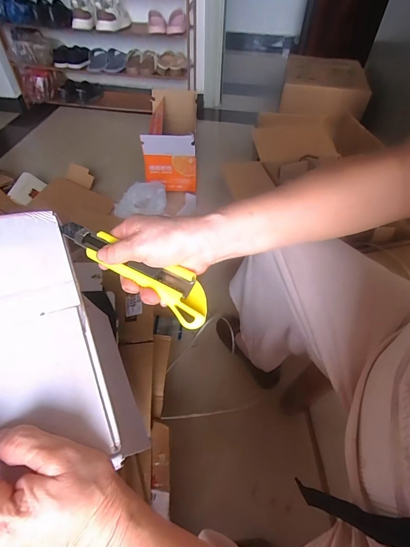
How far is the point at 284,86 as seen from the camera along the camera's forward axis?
4.449ft

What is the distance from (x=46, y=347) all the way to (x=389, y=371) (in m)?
0.373

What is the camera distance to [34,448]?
19.2cm

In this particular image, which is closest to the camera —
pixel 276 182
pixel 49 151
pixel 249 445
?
pixel 249 445

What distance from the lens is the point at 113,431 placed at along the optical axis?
23.3 cm

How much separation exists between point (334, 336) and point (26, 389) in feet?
1.245

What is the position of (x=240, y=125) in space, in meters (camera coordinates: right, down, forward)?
(0.201, -0.847, 1.713)

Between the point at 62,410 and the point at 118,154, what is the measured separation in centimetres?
187.0

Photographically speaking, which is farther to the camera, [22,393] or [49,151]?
[49,151]

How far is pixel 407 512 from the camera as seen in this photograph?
257 mm

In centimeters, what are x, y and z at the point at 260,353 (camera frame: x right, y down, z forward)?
(12.6, 18.2, 68.1)

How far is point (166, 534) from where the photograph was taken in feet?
0.671

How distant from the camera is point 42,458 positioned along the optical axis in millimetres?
189

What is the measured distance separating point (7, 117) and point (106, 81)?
1.885 feet

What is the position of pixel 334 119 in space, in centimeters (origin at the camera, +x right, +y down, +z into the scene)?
(56.1, -66.8, 130.1)

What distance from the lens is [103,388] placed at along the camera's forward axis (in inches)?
9.87

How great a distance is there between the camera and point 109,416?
23.9 cm

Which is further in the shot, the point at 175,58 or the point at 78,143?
the point at 78,143

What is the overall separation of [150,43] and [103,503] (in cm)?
174.1

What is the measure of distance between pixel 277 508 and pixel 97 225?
3.344 ft

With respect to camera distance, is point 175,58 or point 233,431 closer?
point 233,431

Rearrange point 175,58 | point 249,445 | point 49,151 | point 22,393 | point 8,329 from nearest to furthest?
point 22,393
point 8,329
point 249,445
point 175,58
point 49,151

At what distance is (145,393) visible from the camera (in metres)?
0.608
